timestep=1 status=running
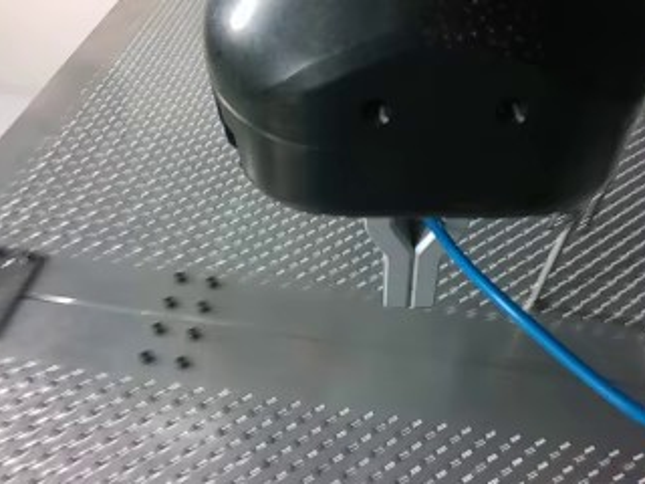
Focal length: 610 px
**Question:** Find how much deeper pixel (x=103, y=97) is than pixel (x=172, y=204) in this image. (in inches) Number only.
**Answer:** 5.1

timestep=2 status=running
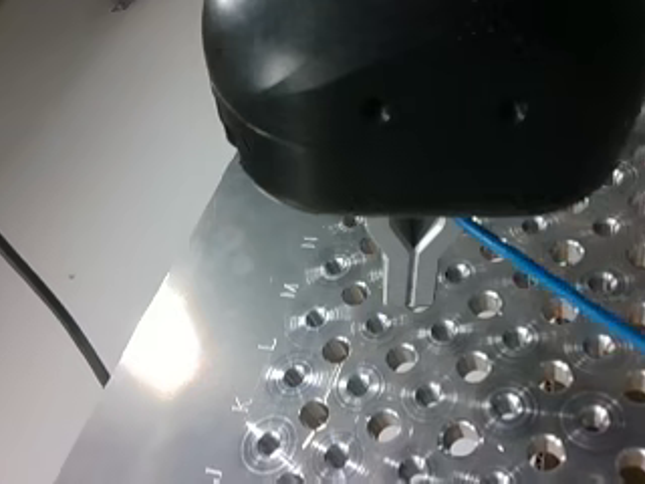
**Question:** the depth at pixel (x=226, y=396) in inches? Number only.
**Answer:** 7.0

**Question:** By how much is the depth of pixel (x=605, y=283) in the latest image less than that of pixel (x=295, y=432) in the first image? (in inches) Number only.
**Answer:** 12.5

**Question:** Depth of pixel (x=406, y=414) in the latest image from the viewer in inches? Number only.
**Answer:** 6.2

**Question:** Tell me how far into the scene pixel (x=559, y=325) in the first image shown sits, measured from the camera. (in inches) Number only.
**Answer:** 22.2

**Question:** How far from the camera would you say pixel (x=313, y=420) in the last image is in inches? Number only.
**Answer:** 6.5

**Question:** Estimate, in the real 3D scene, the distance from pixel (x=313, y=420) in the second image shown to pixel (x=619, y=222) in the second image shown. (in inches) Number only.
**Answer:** 4.1

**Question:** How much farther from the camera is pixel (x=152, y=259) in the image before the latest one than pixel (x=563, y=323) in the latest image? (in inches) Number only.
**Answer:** 17.5

